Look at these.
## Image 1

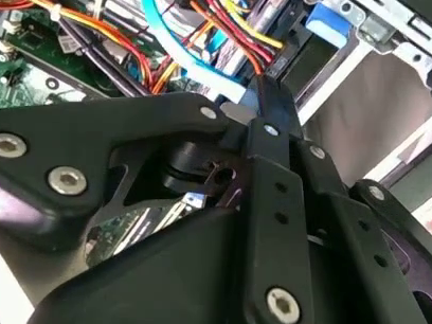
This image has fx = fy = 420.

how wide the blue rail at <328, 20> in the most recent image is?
1.2 centimeters.
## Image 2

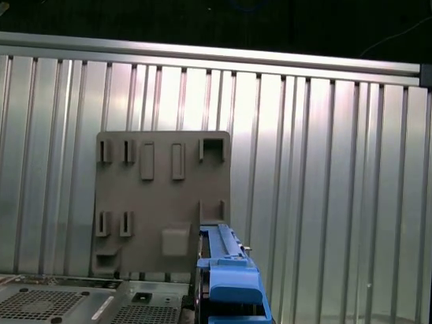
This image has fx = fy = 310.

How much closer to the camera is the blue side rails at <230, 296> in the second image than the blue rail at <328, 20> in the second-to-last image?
5.2 centimeters.
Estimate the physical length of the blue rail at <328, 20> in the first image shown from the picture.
1.8 centimeters.
